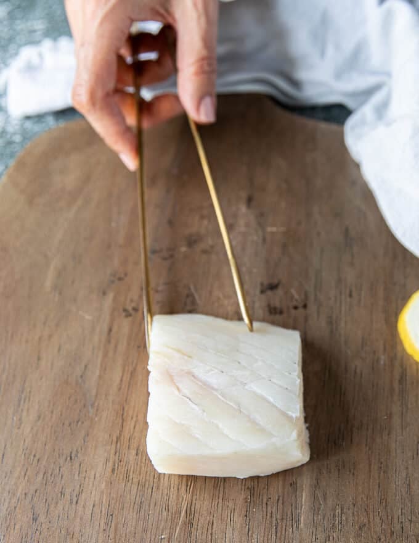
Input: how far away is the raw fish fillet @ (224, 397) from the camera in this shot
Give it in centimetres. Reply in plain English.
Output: From where the picture was taken, the raw fish fillet @ (224, 397) is about 34.3 centimeters away.
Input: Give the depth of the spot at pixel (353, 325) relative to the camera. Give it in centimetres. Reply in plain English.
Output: Looking through the camera, the spot at pixel (353, 325) is about 38.5 centimeters away.
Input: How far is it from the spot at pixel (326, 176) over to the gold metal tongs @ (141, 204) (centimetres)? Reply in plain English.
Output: The direct distance between the spot at pixel (326, 176) and the gold metal tongs @ (141, 204) works out to 9.6 centimeters.
